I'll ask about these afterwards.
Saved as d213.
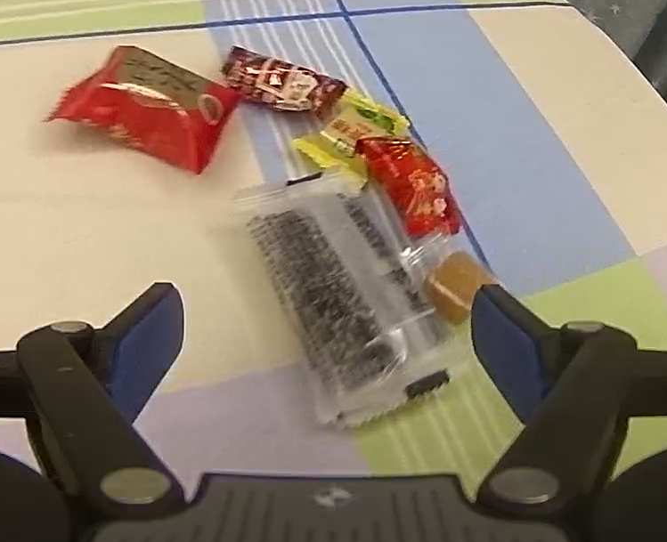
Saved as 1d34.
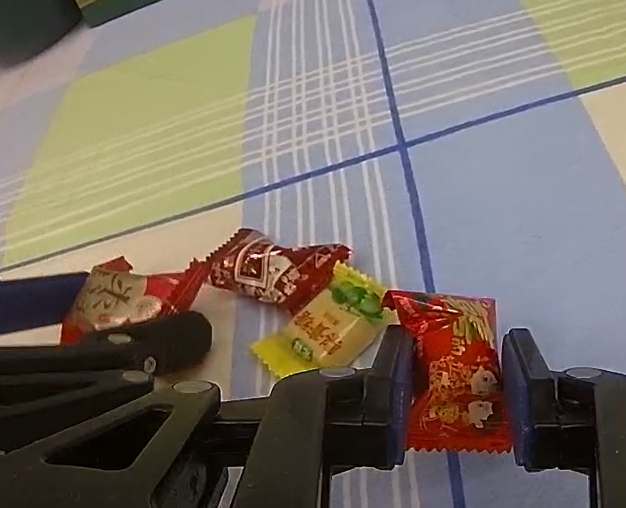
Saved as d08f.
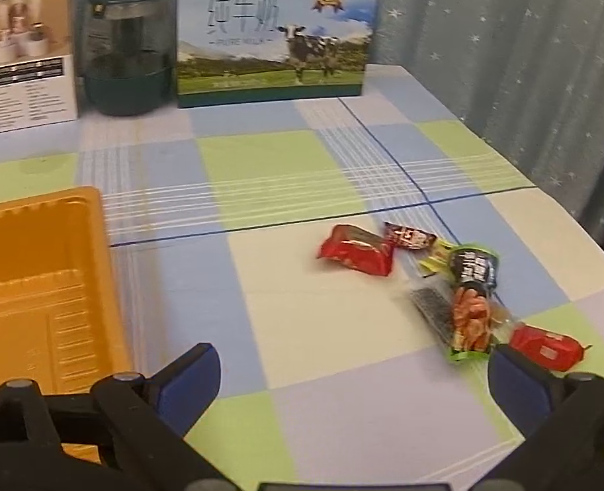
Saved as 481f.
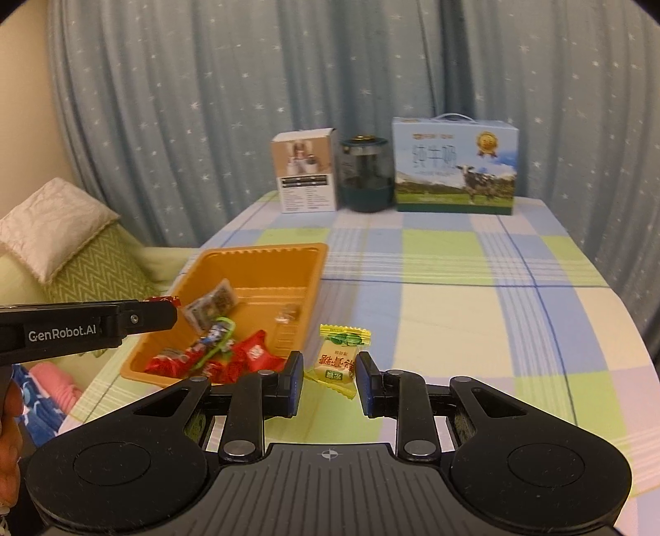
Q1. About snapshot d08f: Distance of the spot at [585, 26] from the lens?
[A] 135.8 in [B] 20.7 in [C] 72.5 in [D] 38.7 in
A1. D

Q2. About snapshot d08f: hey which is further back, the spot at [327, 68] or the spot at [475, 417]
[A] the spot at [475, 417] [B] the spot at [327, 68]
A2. B

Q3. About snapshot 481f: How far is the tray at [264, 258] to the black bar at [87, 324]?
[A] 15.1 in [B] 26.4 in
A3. A

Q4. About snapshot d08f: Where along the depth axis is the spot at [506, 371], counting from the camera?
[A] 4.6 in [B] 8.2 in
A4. A

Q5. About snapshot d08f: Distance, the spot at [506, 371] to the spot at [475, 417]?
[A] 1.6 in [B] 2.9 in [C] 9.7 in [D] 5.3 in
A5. C

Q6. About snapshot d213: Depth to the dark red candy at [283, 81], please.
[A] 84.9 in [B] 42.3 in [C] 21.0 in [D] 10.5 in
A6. D

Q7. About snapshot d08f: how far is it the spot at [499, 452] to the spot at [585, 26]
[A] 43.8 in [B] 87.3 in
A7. A

